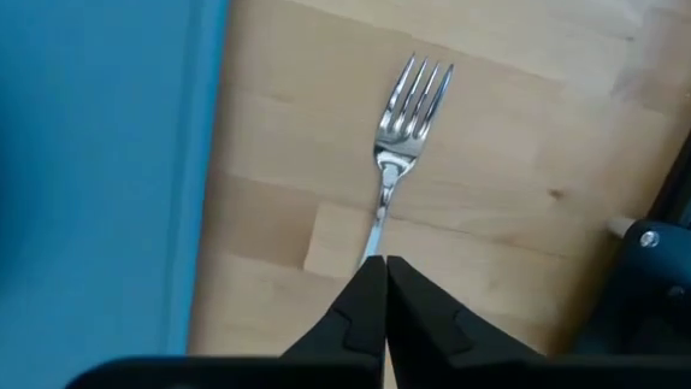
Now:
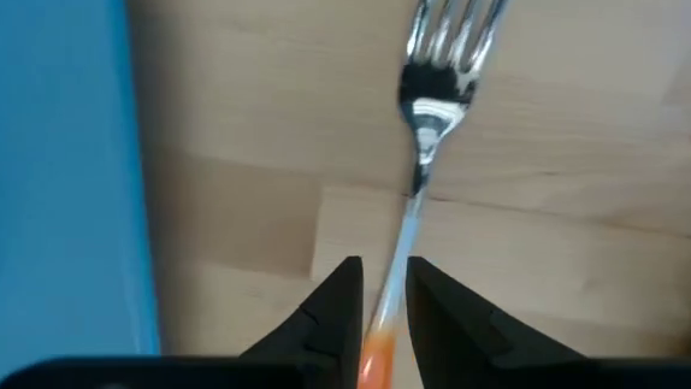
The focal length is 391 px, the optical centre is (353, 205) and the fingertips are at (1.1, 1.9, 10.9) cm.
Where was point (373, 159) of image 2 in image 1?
[353, 188]
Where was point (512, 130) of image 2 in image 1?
[443, 177]
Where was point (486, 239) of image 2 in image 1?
[425, 248]
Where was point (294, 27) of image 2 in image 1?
[309, 100]
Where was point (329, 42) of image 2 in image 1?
[331, 112]
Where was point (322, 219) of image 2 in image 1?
[316, 227]
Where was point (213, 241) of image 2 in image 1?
[235, 238]
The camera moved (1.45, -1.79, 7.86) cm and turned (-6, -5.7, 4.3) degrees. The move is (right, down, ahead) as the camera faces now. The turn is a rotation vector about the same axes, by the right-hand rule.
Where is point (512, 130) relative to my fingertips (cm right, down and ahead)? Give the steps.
Match in image 1: (443, 177)
Lens distortion: small
Without the rotation = (443, 177) rotated by (6, 5.7, -4.3) degrees = (483, 125)
Shift in x = 483 - 512 = -29 px
Pixels from centre = 483 - 353 = 130 px
Depth = (focal length * move right - pixels from centre * move ahead) / shift = (391 * 1.45 - 130 * 7.86) / (-29) = (566.95 - 1021.8) / (-29) = -454.85 / (-29) = 15.7 cm
Right of the camera = (x - centre x) * depth / focal length = (512 - 353) * 15.7 / 391 = 6.4 cm
Down from the camera = (y - centre y) * depth / focal length = (130 - 205) * 15.7 / 391 = -3.0 cm
Offset = (right, down, depth) - fingertips = (6.4, -3.0, 15.7) - (1.1, 1.9, 10.9) = (5.3, -4.9, 4.8) cm
If I closed now, would that point be between the fingertips? no
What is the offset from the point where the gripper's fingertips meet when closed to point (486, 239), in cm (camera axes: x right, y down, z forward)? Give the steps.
Match in image 1: (425, 248)
Lens distortion: small
Without the rotation = (425, 248) rotated by (6, 5.7, -4.3) degrees = (467, 200)
Shift in y = 200 - 239 = -39 px
Pixels from centre = 200 - 205 = -5 px
Depth = (focal length * move down - pixels from centre * move ahead) / shift = (391 * (-1.79) - (-5) * 7.86) / (-39) = (-699.89 - (-39.3)) / (-39) = -660.59 / (-39) = 16.9 cm
Right of the camera = (x - centre x) * depth / focal length = (486 - 353) * 16.9 / 391 = 5.7 cm
Down from the camera = (y - centre y) * depth / focal length = (239 - 205) * 16.9 / 391 = 1.5 cm
Offset = (right, down, depth) - fingertips = (5.7, 1.5, 16.9) - (1.1, 1.9, 10.9) = (4.6, -0.4, 6.0) cm
If I closed now, would that point be between the fingertips? no
